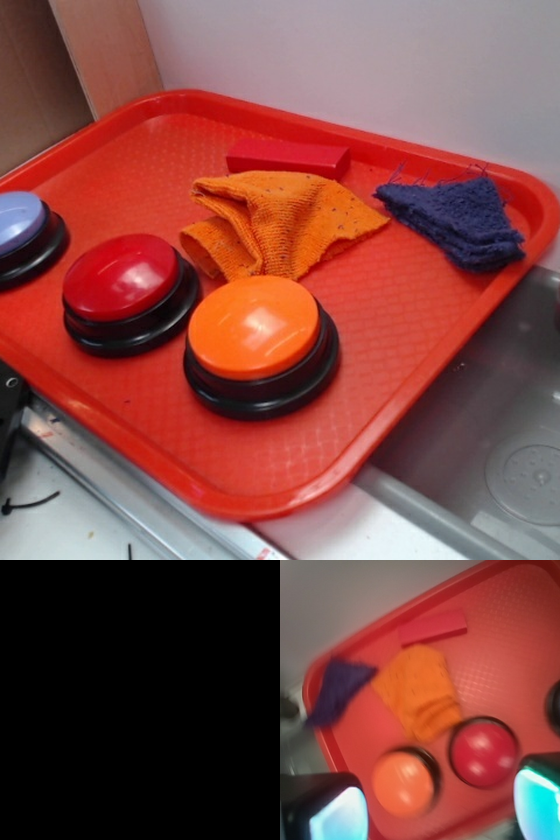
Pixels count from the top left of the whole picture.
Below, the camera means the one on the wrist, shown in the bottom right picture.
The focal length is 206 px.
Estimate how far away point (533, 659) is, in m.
0.269
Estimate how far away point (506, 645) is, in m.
0.275
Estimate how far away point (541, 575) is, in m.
0.277
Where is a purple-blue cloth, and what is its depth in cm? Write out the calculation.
Pixel: (337, 691)
Endpoints: (305, 725), (356, 662)
Size in pixels = sqrt((356 - 305)^2 + (725 - 662)^2) = 81 px
Actual size: about 12.6 cm
Distance from the camera = focal length * actual size / size in pixels = 206 * 12.6 / 81 = 32.0 cm
